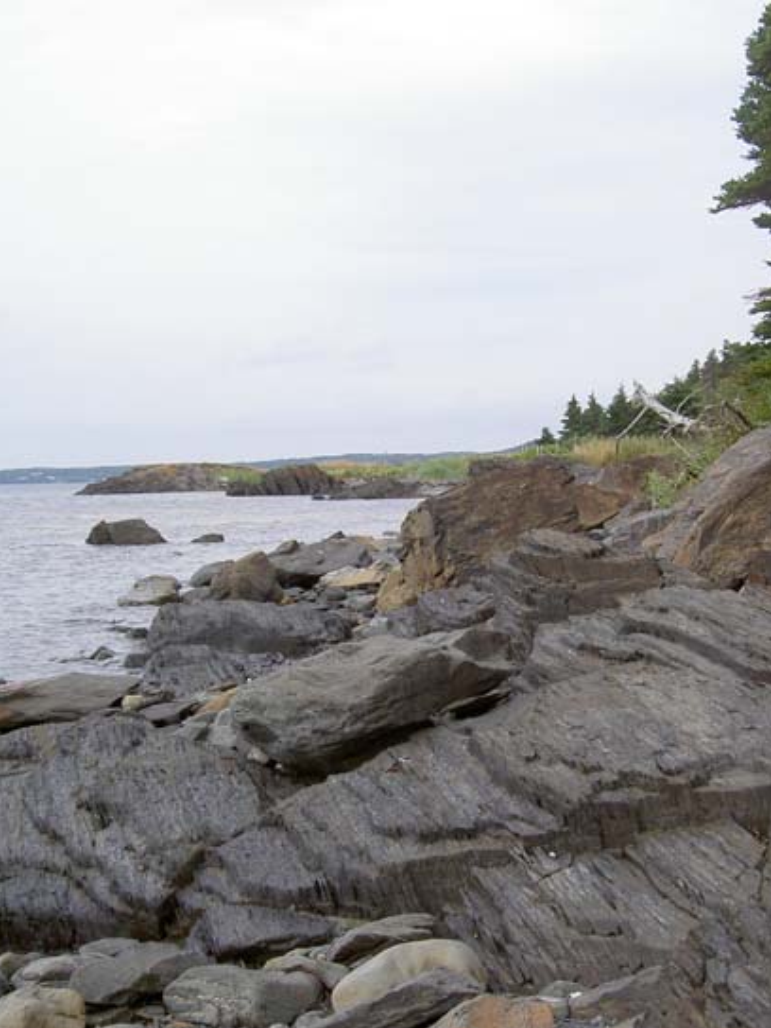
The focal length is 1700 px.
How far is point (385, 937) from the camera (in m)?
5.37
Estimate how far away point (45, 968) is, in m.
5.43
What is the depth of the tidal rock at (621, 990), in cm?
476.4
